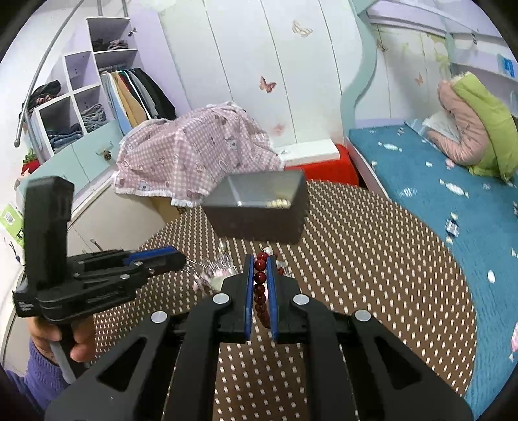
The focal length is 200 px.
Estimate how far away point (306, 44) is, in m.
0.98
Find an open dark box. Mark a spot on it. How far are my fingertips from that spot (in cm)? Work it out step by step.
Where the fingertips would meet: pixel (260, 266), depth ≈ 12.9 cm
Open dark box: pixel (259, 207), depth ≈ 25.0 cm
Forward = object depth - fingertip depth = 25.0 - 12.9 = 12.1 cm
Right of the fingertips ≈ 0.0 cm
Down from the fingertips ≈ -4.1 cm
Total distance = √(forward² + right² + down²) = √(12.1² + 0.0² + (-4.1)²) = 12.8 cm
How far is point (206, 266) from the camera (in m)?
0.28
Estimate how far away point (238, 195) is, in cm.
28.6
